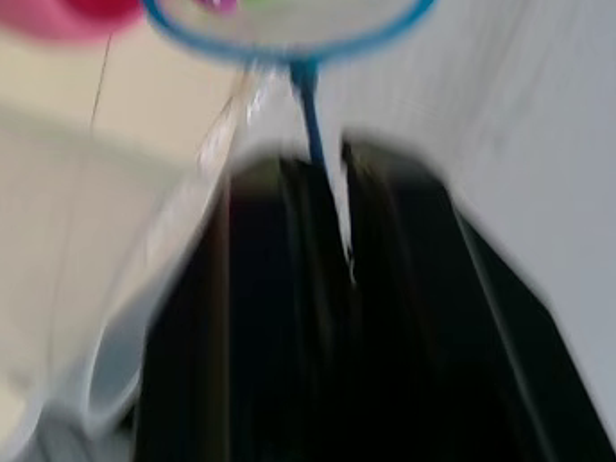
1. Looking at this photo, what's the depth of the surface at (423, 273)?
7 centimetres.
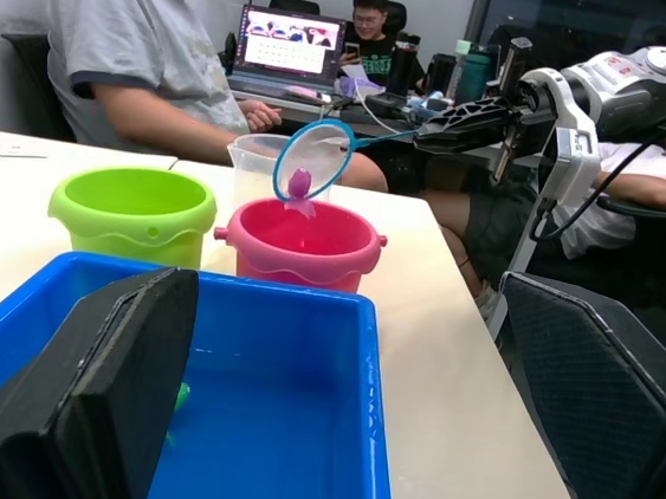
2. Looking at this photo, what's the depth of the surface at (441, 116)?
36 centimetres.
